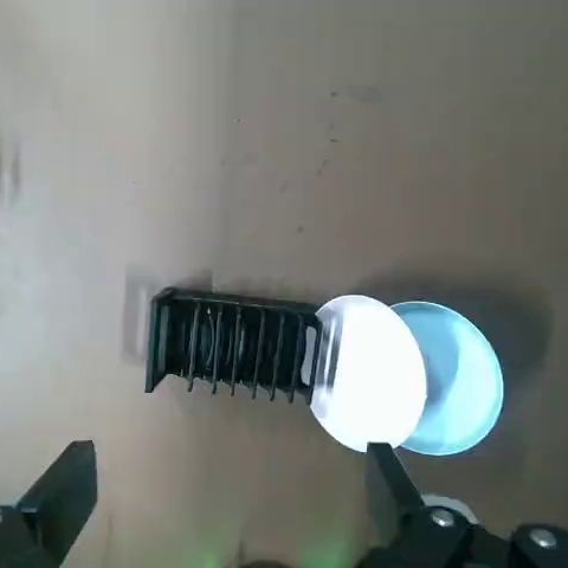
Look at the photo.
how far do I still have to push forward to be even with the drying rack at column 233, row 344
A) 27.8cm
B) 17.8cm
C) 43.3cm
C
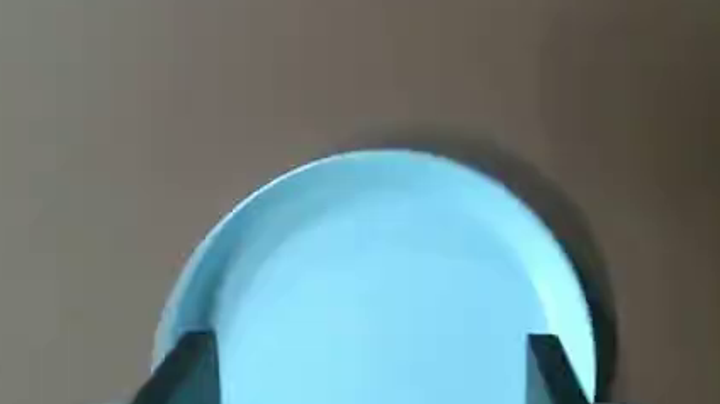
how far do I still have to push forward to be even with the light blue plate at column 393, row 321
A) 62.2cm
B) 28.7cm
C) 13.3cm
C
